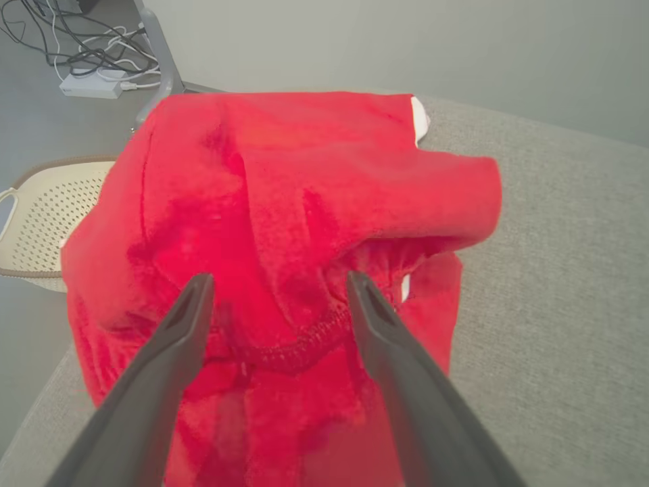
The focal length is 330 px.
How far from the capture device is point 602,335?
195 mm

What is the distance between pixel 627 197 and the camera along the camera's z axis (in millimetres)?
255

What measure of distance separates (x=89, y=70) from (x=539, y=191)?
3.160ft

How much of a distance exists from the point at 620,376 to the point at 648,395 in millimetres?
16

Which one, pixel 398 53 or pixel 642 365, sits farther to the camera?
pixel 398 53

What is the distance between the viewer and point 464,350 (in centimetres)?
18.6

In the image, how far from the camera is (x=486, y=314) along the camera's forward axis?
198 mm

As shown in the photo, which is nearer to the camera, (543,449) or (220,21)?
(543,449)

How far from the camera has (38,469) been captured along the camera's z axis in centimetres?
15.4

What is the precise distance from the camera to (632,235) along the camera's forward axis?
234 millimetres

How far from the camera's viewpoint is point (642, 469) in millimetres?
160

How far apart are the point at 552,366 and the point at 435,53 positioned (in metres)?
0.485

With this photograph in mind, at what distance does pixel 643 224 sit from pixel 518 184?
0.275 ft

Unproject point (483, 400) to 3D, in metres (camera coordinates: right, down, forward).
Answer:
(0.081, 0.081, 0.174)

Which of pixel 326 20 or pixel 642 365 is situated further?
pixel 326 20

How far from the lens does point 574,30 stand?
439mm

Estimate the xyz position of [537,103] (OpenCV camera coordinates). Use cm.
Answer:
(31.7, -20.9, 53.0)

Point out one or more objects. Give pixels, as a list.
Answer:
- red garment (293, 176)
